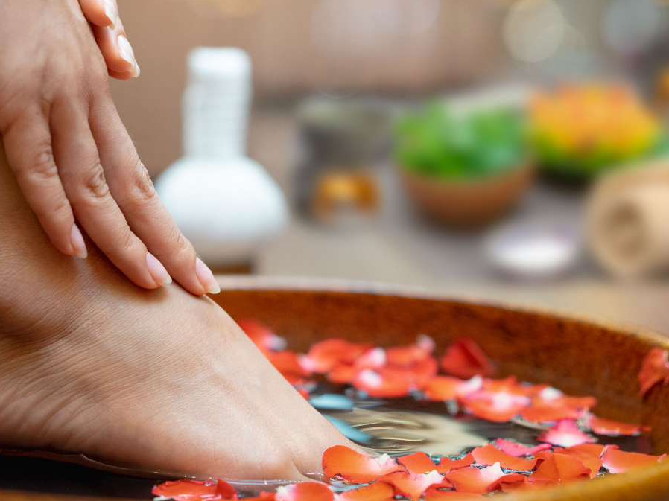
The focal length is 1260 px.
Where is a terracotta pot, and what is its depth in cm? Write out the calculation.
Pixel: (467, 196)
Edge pixels: (412, 199), (526, 188)
Span in the image = sqrt((526 - 412)**2 + (199 - 188)**2) = 115 px
Physical span ~ 11.5 cm
Depth = focal length * physical span / span in the image = 1260 * 11.5 / 115 = 126.0 cm
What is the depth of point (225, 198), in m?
0.823
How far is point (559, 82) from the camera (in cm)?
127.8
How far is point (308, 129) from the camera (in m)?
1.403
